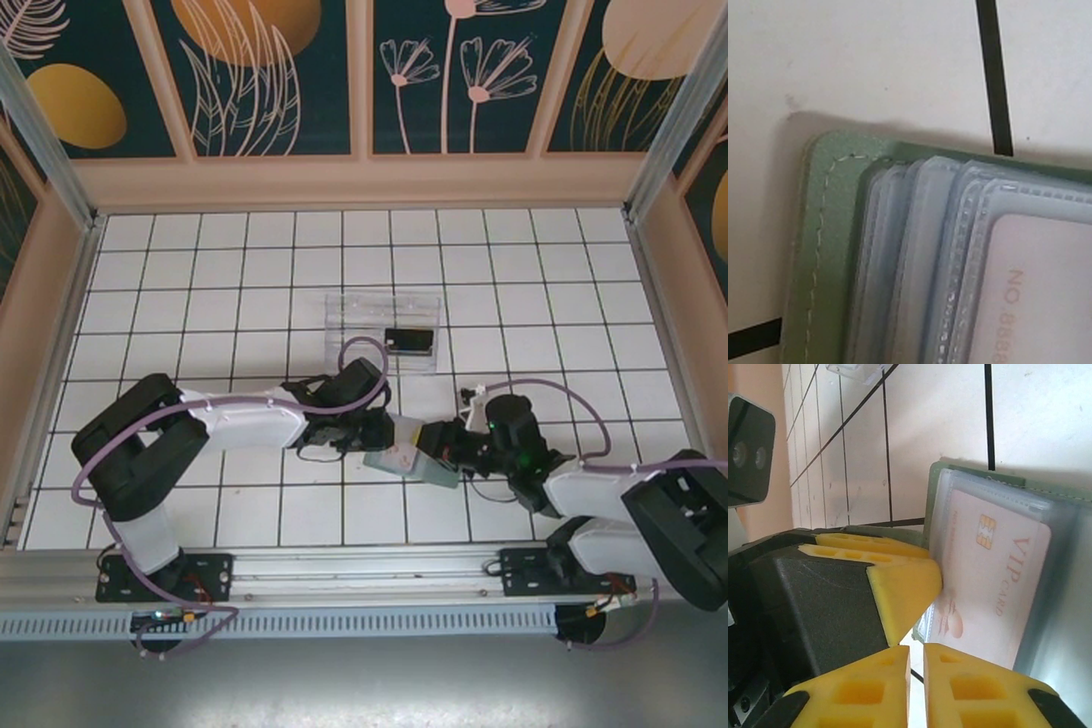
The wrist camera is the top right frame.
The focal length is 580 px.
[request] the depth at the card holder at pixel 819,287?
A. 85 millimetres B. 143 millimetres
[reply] A.
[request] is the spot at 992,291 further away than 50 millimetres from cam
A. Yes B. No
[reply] A.
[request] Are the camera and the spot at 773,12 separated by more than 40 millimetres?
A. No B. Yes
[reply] B.
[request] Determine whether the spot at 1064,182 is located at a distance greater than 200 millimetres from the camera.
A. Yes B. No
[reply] B.
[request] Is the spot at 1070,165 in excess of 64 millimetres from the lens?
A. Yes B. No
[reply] A.
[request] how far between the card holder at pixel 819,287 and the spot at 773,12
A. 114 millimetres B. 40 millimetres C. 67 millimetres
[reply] B.
